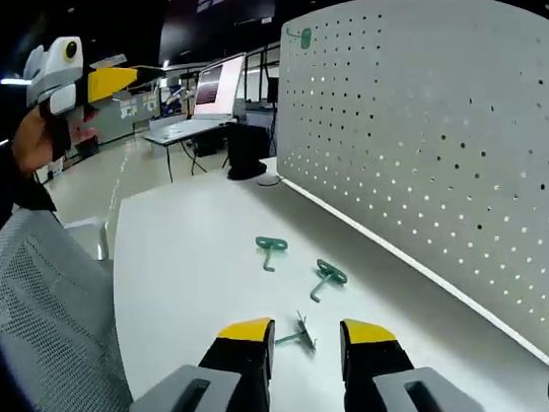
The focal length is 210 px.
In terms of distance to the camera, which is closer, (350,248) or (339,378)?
(339,378)

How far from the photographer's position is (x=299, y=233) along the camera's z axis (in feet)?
1.061

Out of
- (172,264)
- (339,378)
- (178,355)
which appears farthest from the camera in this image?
(172,264)

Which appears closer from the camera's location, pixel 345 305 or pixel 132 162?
pixel 345 305

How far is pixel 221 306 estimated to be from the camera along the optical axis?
0.692 feet

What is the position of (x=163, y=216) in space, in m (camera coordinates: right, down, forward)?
(-0.216, 0.017, 0.377)

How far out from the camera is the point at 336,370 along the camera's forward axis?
141mm

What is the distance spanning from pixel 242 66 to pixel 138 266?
0.641 meters

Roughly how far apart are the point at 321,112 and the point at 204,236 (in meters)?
0.275

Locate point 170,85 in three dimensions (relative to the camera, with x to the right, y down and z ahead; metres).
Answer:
(-2.847, -3.185, 4.577)

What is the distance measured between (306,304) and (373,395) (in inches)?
6.99

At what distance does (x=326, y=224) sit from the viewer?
342mm

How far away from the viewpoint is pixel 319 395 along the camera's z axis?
12.3 centimetres

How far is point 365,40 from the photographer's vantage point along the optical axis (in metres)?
0.208

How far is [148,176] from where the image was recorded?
283.5 cm

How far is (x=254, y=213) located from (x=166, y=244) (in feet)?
0.525

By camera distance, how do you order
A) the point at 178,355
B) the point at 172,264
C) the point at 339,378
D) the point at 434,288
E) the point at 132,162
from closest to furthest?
the point at 339,378 < the point at 178,355 < the point at 434,288 < the point at 172,264 < the point at 132,162

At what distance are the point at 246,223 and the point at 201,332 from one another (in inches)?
7.78

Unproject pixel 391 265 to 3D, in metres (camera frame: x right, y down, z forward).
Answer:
(0.156, 0.080, 0.251)

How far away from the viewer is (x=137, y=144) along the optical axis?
4535mm

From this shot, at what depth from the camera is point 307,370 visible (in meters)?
0.145

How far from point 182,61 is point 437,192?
6.462 meters

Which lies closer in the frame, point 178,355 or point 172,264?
point 178,355
